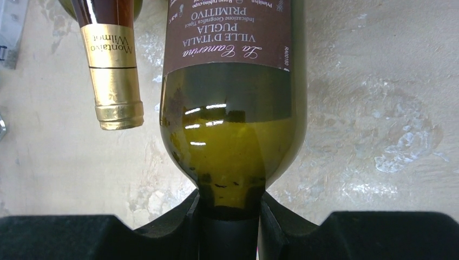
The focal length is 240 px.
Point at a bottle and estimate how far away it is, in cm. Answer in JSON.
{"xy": [233, 109], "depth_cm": 9.1}
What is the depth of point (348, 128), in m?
0.220
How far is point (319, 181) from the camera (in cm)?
23.9
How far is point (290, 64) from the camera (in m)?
0.099
